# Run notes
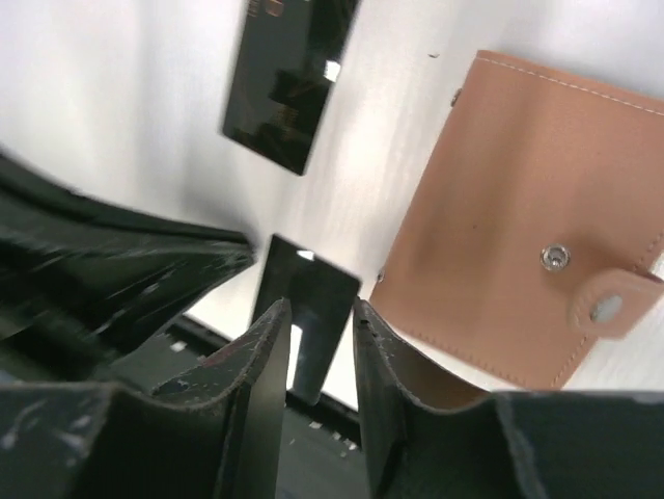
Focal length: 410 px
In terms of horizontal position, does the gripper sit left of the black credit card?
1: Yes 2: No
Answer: 2
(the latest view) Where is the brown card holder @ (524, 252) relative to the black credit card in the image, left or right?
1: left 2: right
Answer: 2
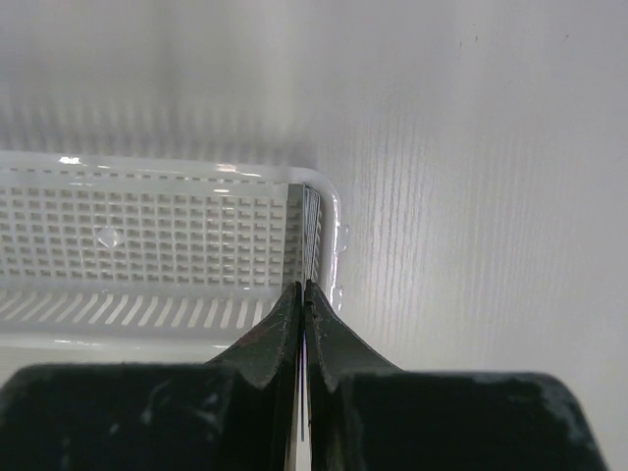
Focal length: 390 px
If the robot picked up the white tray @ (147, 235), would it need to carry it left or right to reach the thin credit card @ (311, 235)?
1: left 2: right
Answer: 2
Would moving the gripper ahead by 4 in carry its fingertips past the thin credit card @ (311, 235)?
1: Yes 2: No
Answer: 1
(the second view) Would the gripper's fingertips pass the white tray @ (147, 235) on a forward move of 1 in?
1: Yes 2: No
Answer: 2
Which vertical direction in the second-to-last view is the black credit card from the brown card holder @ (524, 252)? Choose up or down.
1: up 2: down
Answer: 1
